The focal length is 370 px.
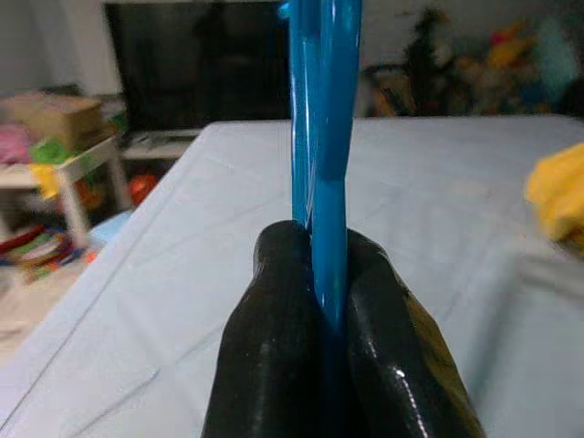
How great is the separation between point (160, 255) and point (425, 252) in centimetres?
23.7

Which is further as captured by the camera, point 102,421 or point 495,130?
point 495,130

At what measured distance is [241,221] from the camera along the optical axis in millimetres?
393

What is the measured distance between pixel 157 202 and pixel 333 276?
414 millimetres

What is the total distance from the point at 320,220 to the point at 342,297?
0.57 inches

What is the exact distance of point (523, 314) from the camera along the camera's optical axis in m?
0.258

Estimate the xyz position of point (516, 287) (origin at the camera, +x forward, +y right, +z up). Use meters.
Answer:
(0.285, 0.168, -0.055)

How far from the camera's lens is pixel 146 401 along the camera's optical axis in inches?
7.83

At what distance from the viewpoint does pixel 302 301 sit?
0.204 feet

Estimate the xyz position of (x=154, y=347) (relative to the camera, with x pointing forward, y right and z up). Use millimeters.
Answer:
(234, -89, -82)

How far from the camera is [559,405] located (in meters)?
0.195

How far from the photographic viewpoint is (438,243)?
1.131 feet

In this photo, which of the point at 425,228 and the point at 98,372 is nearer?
the point at 98,372

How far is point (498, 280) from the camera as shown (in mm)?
293

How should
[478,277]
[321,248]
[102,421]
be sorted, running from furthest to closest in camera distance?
[478,277] > [102,421] > [321,248]

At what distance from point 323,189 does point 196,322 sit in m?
0.212

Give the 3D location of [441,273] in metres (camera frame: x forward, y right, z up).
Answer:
(0.302, 0.117, -0.046)

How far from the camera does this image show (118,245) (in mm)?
351

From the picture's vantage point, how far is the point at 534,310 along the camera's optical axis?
0.261m

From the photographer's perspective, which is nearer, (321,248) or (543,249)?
(321,248)

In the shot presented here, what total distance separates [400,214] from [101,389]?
0.309 m

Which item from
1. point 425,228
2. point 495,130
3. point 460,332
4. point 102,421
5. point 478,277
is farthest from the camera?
point 495,130
